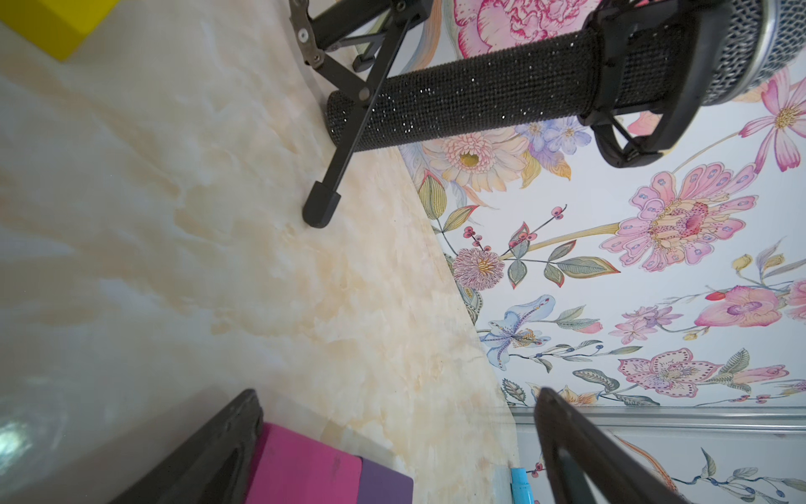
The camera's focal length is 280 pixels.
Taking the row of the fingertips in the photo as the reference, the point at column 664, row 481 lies below it.
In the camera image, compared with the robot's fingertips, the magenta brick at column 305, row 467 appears lower.
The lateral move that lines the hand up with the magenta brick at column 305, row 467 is 3 cm left.
